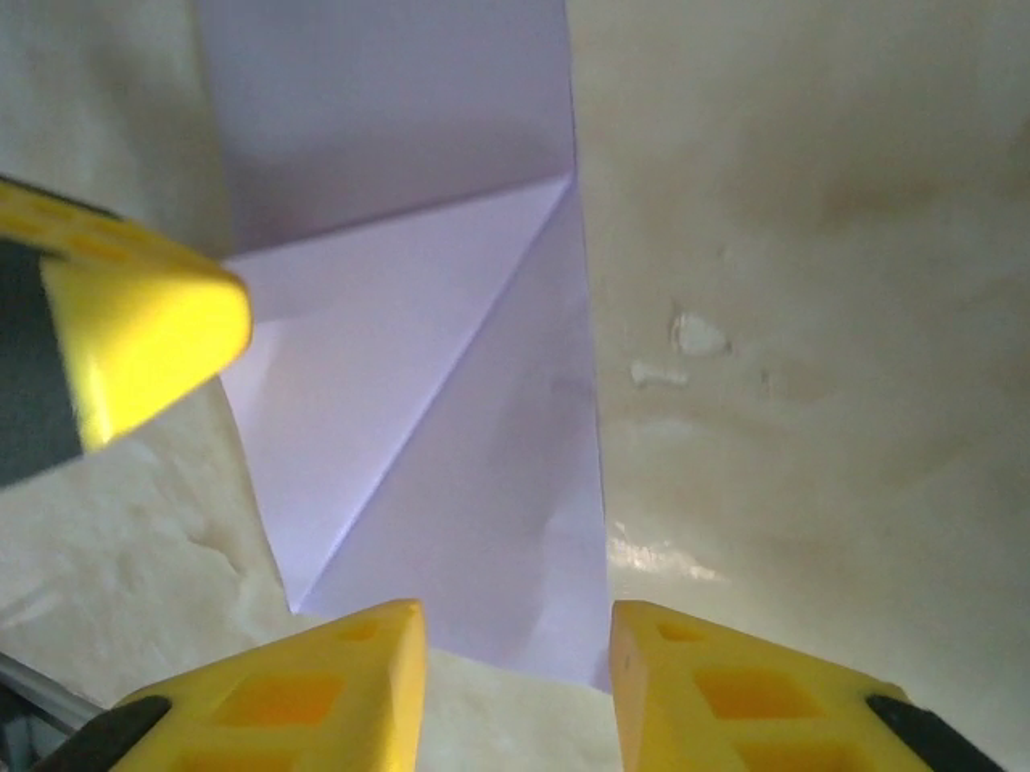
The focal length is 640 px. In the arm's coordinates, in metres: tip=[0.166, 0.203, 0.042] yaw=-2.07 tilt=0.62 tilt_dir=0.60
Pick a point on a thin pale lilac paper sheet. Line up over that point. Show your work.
Thin pale lilac paper sheet: pixel (409, 390)
Where the gripper would land: (613, 549)
Error right in the image ≈ -0.049 m
Error up in the image ≈ 0.027 m
Image right, in the arm's axes = (cos(yaw), sin(yaw)) = (cos(-2.07), sin(-2.07)) = (-0.479, -0.878)
Image up, in the arm's axes = (-sin(yaw), cos(yaw)) = (0.878, -0.479)
Move = error right · image right + error up · image up = -0.049 · (-0.479, -0.878) + 0.027 · (0.878, -0.479) = (0.047, 0.030) m
Goal = tip + move = (0.166, 0.203) + (0.047, 0.030) = (0.213, 0.233) m
Length of the move = √(0.047² + 0.030²) = 0.056 m
Lined up before the move (within 0.02 m)? 0.056 ≥ 0.02, so no
